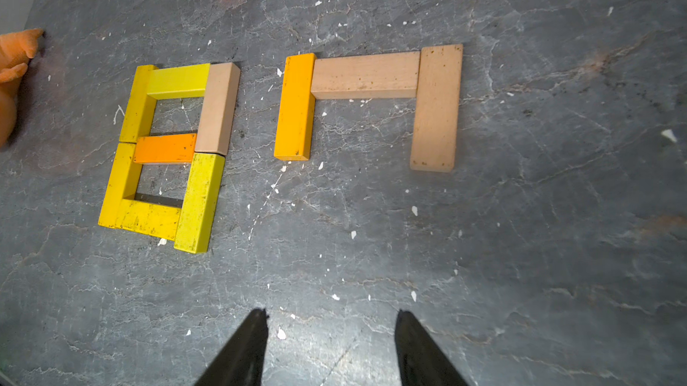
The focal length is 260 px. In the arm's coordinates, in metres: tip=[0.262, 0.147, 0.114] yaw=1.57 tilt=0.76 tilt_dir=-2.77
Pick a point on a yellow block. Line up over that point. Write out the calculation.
Yellow block: pixel (207, 167)
Spot straight below the gripper: (381, 282)
Gap right in the picture ≈ -0.164 m
Gap up in the picture ≈ 0.092 m
Picture right, in the arm's axes = (cos(yaw), sin(yaw)) = (cos(1.57), sin(1.57)) = (0.001, 1.000)
Picture up, in the arm's axes = (-sin(yaw), cos(yaw)) = (-1.000, 0.001)
Move = gap right · picture right + gap up · picture up = -0.164 · (0.001, 1.000) + 0.092 · (-1.000, 0.001) = (-0.092, -0.164) m
New position = tip + move = (0.262, 0.147) + (-0.092, -0.164) = (0.170, -0.017) m
Distance to move = √((-0.092)² + (-0.164)²) = 0.188 m
Lined up already (within 0.02 m)? 0.188 ≥ 0.02, so no
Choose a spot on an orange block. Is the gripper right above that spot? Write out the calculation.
Orange block: pixel (161, 150)
Spot straight below the gripper: (381, 282)
Gap right in the picture ≈ -0.229 m
Gap up in the picture ≈ 0.115 m
Picture right, in the arm's axes = (cos(yaw), sin(yaw)) = (cos(1.57), sin(1.57)) = (0.001, 1.000)
Picture up, in the arm's axes = (-sin(yaw), cos(yaw)) = (-1.000, 0.001)
Move = gap right · picture right + gap up · picture up = -0.229 · (0.001, 1.000) + 0.115 · (-1.000, 0.001) = (-0.115, -0.229) m
New position = tip + move = (0.262, 0.147) + (-0.115, -0.229) = (0.147, -0.082) m
Distance to move = √((-0.115)² + (-0.229)²) = 0.256 m
Lined up (within 0.02 m)? 0.256 ≥ 0.02, so no
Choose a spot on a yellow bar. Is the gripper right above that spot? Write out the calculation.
Yellow bar: pixel (179, 82)
Spot straight below the gripper: (381, 282)
Gap right in the picture ≈ -0.216 m
Gap up in the picture ≈ 0.188 m
Picture right, in the arm's axes = (cos(yaw), sin(yaw)) = (cos(1.57), sin(1.57)) = (0.001, 1.000)
Picture up, in the arm's axes = (-sin(yaw), cos(yaw)) = (-1.000, 0.001)
Move = gap right · picture right + gap up · picture up = -0.216 · (0.001, 1.000) + 0.188 · (-1.000, 0.001) = (-0.188, -0.216) m
New position = tip + move = (0.262, 0.147) + (-0.188, -0.216) = (0.074, -0.069) m
Distance to move = √((-0.188)² + (-0.216)²) = 0.286 m
Lined up (within 0.02 m)? 0.286 ≥ 0.02, so no
